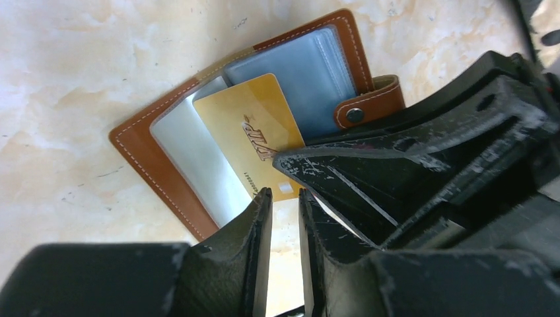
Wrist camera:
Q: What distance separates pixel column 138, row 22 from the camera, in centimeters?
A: 14.6 cm, roughly.
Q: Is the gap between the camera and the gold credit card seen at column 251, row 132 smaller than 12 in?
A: Yes.
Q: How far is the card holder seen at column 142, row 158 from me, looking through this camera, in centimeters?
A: The camera is 16.1 cm from the card holder seen at column 142, row 158.
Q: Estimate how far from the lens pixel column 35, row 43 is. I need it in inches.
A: Pixel column 35, row 43 sits about 5.0 in away.
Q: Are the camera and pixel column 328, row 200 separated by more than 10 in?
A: No.
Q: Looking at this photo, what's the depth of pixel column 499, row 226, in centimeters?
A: I'd estimate 10.5 cm.
